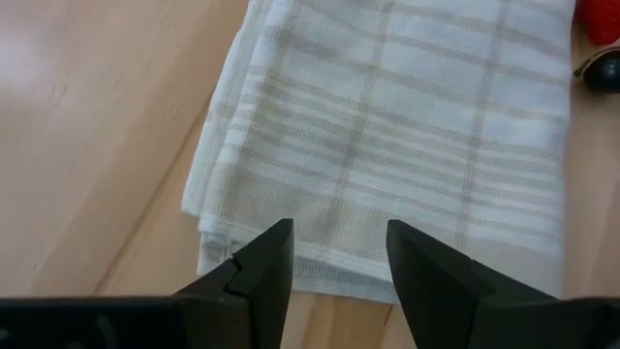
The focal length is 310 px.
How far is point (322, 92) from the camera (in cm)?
15.9
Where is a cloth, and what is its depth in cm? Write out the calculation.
Location: (388, 111)
Edges: (196, 151), (563, 151)
Size in pixels = 563 - 196 = 367 px
Physical size ≈ 18.6 cm
Depth = focal length × physical size / size in pixels = 310 × 18.6 / 367 = 15.7 cm
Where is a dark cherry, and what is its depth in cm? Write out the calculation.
Location: (597, 73)
Edges: (597, 54), (597, 92)
Size in pixels = 92 - 54 = 38 px
Physical size ≈ 2.2 cm
Depth = focal length × physical size / size in pixels = 310 × 2.2 / 38 = 17.9 cm
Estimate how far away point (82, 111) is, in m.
0.179
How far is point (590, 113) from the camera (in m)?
0.187
